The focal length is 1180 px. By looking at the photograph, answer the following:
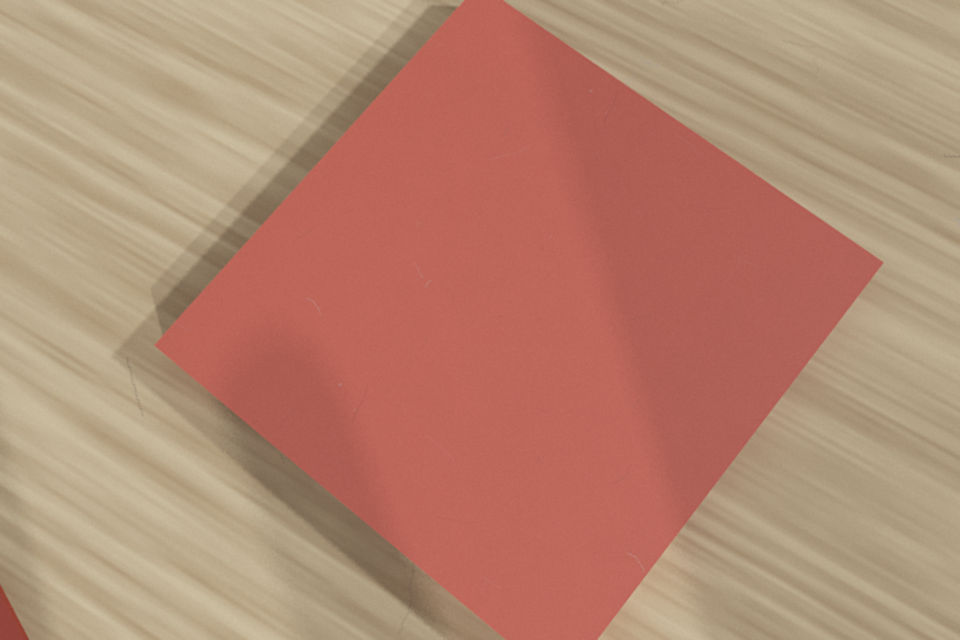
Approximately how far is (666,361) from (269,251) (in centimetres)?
8.3

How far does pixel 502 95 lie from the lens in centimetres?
24.8

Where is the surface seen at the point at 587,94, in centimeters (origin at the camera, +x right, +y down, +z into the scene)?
(2.2, -4.7, 24.7)

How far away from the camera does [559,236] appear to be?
238 millimetres

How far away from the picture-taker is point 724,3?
0.859 ft

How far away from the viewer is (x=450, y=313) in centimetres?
23.5

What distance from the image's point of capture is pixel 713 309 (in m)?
0.233

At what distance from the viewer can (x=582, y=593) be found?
0.717ft

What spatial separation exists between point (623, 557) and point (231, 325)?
89 millimetres

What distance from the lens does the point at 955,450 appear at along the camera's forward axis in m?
0.232

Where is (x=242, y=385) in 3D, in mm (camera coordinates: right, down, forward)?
(-47, 13, 233)

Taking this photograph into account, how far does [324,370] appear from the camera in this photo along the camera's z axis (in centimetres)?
23.3

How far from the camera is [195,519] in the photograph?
0.236 metres

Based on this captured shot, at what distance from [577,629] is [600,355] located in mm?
52

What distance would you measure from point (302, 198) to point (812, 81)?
112mm

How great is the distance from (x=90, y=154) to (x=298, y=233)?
0.055 m

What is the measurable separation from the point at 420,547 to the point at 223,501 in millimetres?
43

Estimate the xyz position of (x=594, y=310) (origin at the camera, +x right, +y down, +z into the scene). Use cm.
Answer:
(2.3, -0.2, 23.4)
